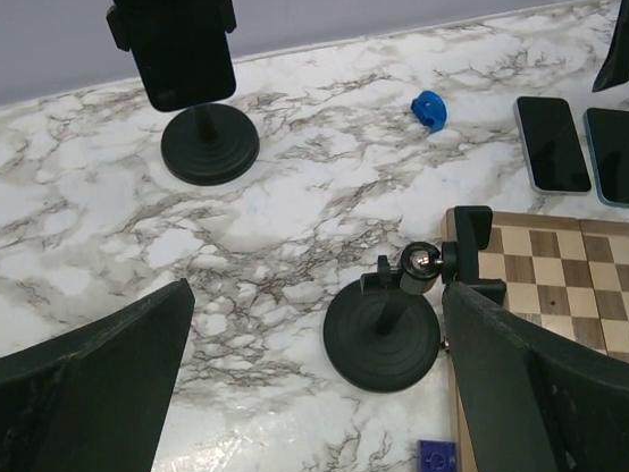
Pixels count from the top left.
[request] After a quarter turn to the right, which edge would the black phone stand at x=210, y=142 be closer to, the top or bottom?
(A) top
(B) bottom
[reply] A
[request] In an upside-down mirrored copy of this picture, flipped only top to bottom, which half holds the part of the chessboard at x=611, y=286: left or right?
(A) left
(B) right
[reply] B
